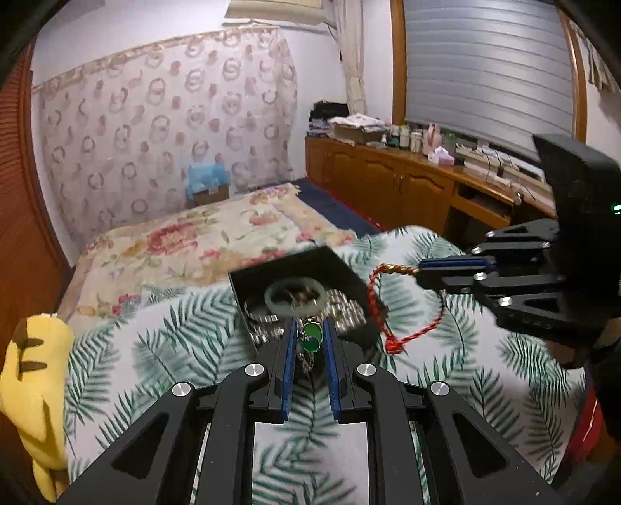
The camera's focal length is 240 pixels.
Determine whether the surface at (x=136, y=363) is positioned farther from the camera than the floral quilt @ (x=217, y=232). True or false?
false
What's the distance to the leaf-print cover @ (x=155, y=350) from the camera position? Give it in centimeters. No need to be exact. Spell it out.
twenty-three centimetres
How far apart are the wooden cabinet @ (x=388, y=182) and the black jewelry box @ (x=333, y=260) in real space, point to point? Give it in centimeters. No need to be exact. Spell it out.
one hundred forty centimetres
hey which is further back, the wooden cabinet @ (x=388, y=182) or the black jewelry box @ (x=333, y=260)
the wooden cabinet
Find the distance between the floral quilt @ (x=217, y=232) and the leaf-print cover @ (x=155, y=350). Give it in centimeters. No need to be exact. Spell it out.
eighty-seven centimetres
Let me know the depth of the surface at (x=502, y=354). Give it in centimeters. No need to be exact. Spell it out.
twenty-one centimetres
